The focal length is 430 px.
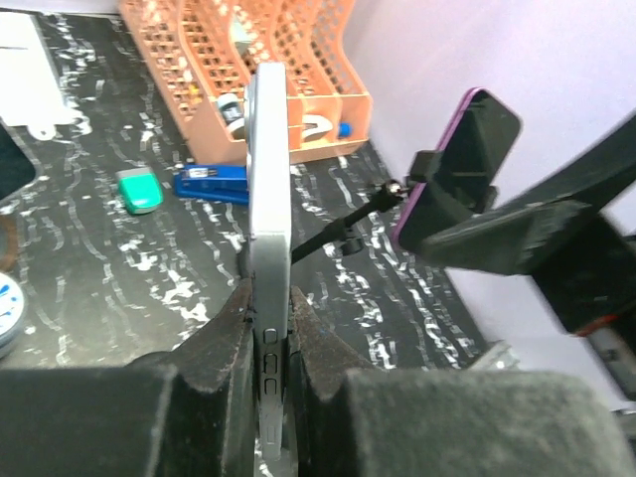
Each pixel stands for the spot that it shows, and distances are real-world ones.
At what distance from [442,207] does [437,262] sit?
0.169 metres

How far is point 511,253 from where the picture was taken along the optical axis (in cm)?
22.3

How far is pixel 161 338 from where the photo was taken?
455mm

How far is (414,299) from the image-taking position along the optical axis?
735mm

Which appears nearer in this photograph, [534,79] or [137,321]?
[137,321]

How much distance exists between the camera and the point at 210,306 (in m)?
0.507

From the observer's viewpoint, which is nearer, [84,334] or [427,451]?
[427,451]

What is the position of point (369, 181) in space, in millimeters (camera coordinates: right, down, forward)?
(93, -105, 806)

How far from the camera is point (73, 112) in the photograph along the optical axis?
20.02 inches

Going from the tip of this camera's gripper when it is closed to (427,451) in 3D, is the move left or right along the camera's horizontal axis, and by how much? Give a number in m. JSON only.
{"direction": "right", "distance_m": 0.024}

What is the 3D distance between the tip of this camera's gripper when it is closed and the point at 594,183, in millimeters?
150

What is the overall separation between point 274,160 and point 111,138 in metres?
0.514

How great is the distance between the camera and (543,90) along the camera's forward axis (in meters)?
0.685

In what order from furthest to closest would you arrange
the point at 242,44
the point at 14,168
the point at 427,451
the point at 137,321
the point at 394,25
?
the point at 394,25 → the point at 242,44 → the point at 137,321 → the point at 14,168 → the point at 427,451

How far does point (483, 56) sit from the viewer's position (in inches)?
28.72

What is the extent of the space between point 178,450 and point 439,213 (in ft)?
1.159

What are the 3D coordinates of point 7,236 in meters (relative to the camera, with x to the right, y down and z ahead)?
(-0.309, -0.003, 0.398)

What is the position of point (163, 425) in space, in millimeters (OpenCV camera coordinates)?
(-14, 17, 37)

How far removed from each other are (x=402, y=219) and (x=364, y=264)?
0.332 m

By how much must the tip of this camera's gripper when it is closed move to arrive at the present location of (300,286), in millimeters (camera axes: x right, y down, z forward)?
(-9, 48, 453)

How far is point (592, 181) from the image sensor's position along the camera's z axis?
0.198 m

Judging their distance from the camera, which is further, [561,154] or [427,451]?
[561,154]

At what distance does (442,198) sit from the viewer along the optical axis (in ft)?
1.217

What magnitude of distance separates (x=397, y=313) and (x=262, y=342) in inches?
24.34

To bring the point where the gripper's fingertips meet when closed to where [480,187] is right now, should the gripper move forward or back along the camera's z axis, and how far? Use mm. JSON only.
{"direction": "forward", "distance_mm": 238}

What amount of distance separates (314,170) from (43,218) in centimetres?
42.3

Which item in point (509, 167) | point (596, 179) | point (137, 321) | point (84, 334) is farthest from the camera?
point (509, 167)
